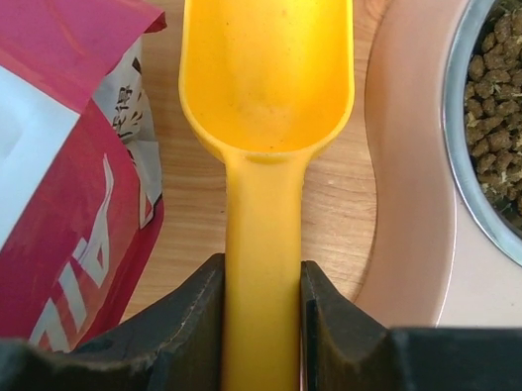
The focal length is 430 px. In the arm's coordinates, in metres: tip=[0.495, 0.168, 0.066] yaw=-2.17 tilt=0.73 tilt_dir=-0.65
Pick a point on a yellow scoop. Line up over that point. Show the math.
Yellow scoop: at (265, 59)
Where the gripper would land: (264, 264)
Offset right in the image ≈ 0.001 m
Offset up in the image ≈ 0.072 m
Image right, in the arm's axes = (cos(yaw), sin(yaw)) = (cos(-2.17), sin(-2.17)) = (-0.564, -0.826)
Image up, in the arm's axes = (-sin(yaw), cos(yaw)) = (0.826, -0.564)
Move = offset right × image right + offset up × image up = 0.001 × (-0.564, -0.826) + 0.072 × (0.826, -0.564) = (0.059, -0.041) m
New position = tip + move = (0.495, 0.168) + (0.059, -0.041) = (0.554, 0.127) m
Distance to move = √(0.059² + (-0.041)²) = 0.072 m
Lined up before the move (within 0.02 m)? 0.072 ≥ 0.02, so no
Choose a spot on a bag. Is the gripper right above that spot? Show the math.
Bag: at (15, 185)
Where the gripper would land: (264, 264)
Offset right in the image ≈ -0.045 m
Offset up in the image ≈ 0.034 m
Image right, in the arm's axes = (cos(yaw), sin(yaw)) = (cos(-2.17), sin(-2.17)) = (-0.564, -0.826)
Image up, in the arm's axes = (-sin(yaw), cos(yaw)) = (0.826, -0.564)
Move = offset right × image right + offset up × image up = -0.045 × (-0.564, -0.826) + 0.034 × (0.826, -0.564) = (0.053, 0.018) m
New position = tip + move = (0.495, 0.168) + (0.053, 0.018) = (0.548, 0.186) m
Distance to move = √(0.053² + 0.018²) = 0.056 m
Lined up (within 0.02 m)? 0.056 ≥ 0.02, so no
